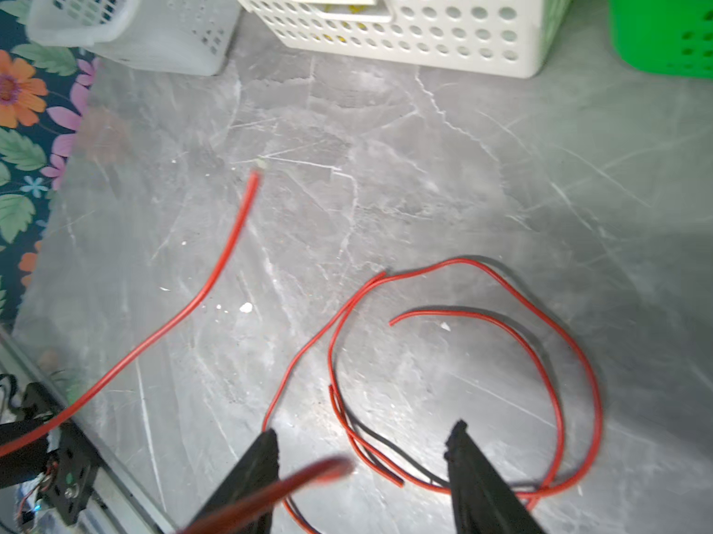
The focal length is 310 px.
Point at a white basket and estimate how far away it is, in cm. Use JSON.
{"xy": [173, 35], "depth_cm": 28.7}
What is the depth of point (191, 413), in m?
0.293
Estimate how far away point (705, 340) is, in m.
0.146
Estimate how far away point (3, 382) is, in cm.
47.7
